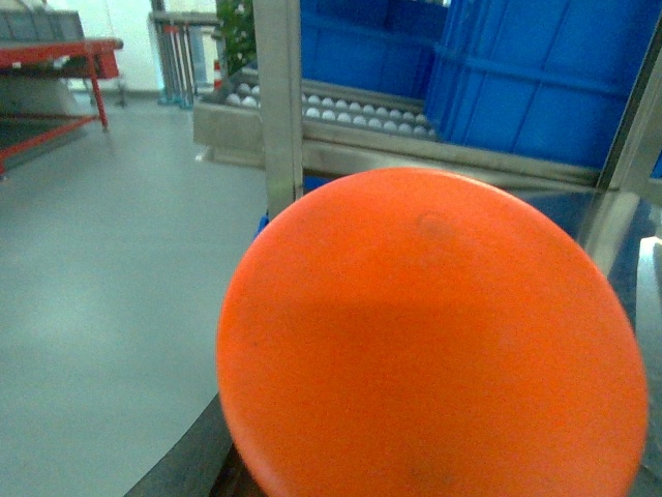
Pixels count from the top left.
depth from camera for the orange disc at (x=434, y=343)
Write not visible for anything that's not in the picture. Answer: 66 mm.
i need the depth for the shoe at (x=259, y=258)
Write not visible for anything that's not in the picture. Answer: not visible
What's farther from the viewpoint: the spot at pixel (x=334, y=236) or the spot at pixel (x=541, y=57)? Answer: The spot at pixel (x=541, y=57).
